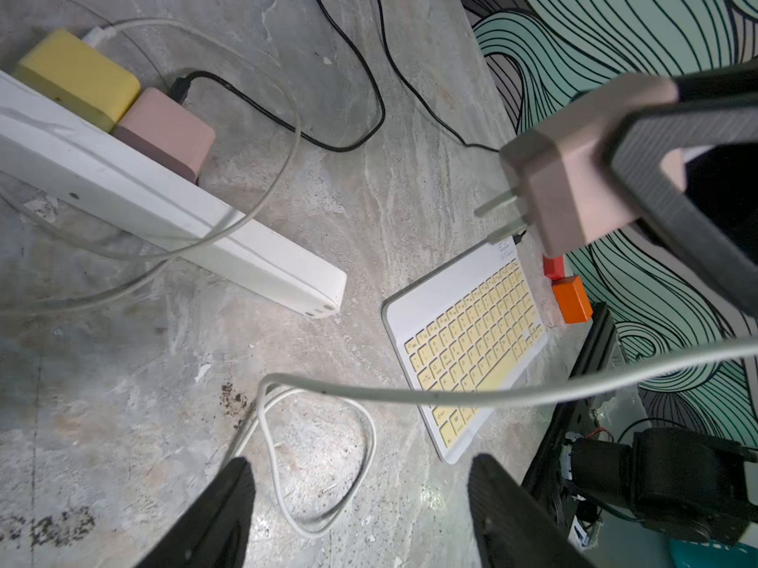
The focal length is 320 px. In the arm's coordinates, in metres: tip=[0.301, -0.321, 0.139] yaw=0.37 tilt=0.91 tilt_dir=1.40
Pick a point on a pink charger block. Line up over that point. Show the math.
Pink charger block: at (156, 127)
Where the gripper would land: (244, 425)
Offset right in the image ≈ -0.070 m
Offset up in the image ≈ 0.152 m
Image right, in the arm's axes = (cos(yaw), sin(yaw)) = (cos(0.37), sin(0.37)) = (0.932, 0.362)
Image up, in the arm's axes = (-sin(yaw), cos(yaw)) = (-0.362, 0.932)
Move = offset right × image right + offset up × image up = -0.070 × (0.932, 0.362) + 0.152 × (-0.362, 0.932) = (-0.120, 0.116) m
Goal = tip + move = (0.301, -0.321) + (-0.120, 0.116) = (0.181, -0.205) m
Distance to move = √((-0.120)² + 0.116²) = 0.167 m
Already lined up (within 0.02 m)? 0.167 ≥ 0.02, so no
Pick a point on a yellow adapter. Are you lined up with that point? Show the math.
Yellow adapter: at (64, 67)
Where the gripper would land: (244, 425)
Offset right in the image ≈ -0.112 m
Offset up in the image ≈ 0.166 m
Image right, in the arm's axes = (cos(yaw), sin(yaw)) = (cos(0.37), sin(0.37)) = (0.932, 0.362)
Image up, in the arm's axes = (-sin(yaw), cos(yaw)) = (-0.362, 0.932)
Move = offset right × image right + offset up × image up = -0.112 × (0.932, 0.362) + 0.166 × (-0.362, 0.932) = (-0.164, 0.114) m
Goal = tip + move = (0.301, -0.321) + (-0.164, 0.114) = (0.137, -0.207) m
Distance to move = √((-0.164)² + 0.114²) = 0.200 m
Lined up (within 0.02 m)? 0.200 ≥ 0.02, so no
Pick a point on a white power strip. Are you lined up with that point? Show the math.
White power strip: at (263, 267)
Where the gripper would land: (244, 425)
Offset right in the image ≈ -0.008 m, ignoring height (the point only appears right of the landing spot because of the viewpoint)
Offset up in the image ≈ 0.084 m
Image right, in the arm's axes = (cos(yaw), sin(yaw)) = (cos(0.37), sin(0.37)) = (0.932, 0.362)
Image up, in the arm's axes = (-sin(yaw), cos(yaw)) = (-0.362, 0.932)
Move = offset right × image right + offset up × image up = -0.008 × (0.932, 0.362) + 0.084 × (-0.362, 0.932) = (-0.038, 0.075) m
Goal = tip + move = (0.301, -0.321) + (-0.038, 0.075) = (0.263, -0.246) m
Distance to move = √((-0.038)² + 0.075²) = 0.084 m
Lined up (within 0.02 m)? 0.084 ≥ 0.02, so no
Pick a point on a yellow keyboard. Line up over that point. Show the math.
Yellow keyboard: at (465, 351)
Where the gripper would land: (244, 425)
Offset right in the image ≈ 0.216 m
Offset up in the image ≈ 0.054 m
Image right, in the arm's axes = (cos(yaw), sin(yaw)) = (cos(0.37), sin(0.37)) = (0.932, 0.362)
Image up, in the arm's axes = (-sin(yaw), cos(yaw)) = (-0.362, 0.932)
Move = offset right × image right + offset up × image up = 0.216 × (0.932, 0.362) + 0.054 × (-0.362, 0.932) = (0.182, 0.129) m
Goal = tip + move = (0.301, -0.321) + (0.182, 0.129) = (0.483, -0.192) m
Distance to move = √(0.182² + 0.129²) = 0.223 m
Already lined up (within 0.02 m)? 0.223 ≥ 0.02, so no
